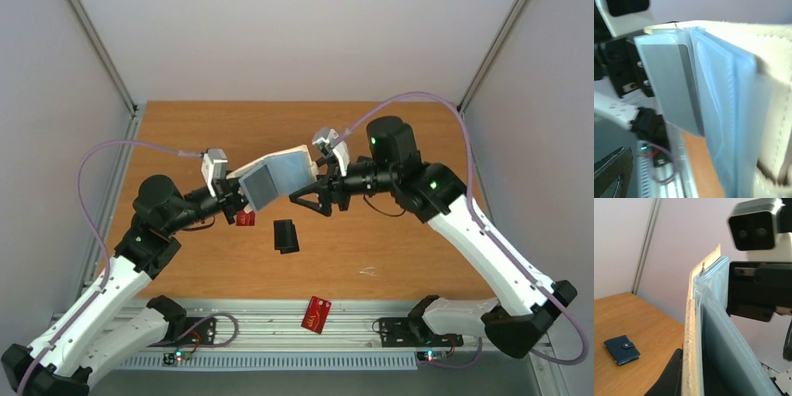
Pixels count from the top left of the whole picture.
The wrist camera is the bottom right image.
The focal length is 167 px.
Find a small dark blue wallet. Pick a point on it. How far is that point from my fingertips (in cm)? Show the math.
Where the fingertips would meet: pixel (689, 357), depth ≈ 9.5 cm
Small dark blue wallet: pixel (622, 349), depth ≈ 53.3 cm
Forward = object depth − fingertip depth = 53.3 − 9.5 = 43.8 cm
Right of the fingertips ≈ -21.2 cm
Down from the fingertips ≈ 13.0 cm
Straight-line distance = √(forward² + right² + down²) = √(43.8² + (-21.2)² + 13.0²) = 50.4 cm
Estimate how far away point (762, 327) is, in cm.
72.7
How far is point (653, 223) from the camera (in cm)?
82.0
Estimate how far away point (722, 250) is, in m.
0.721
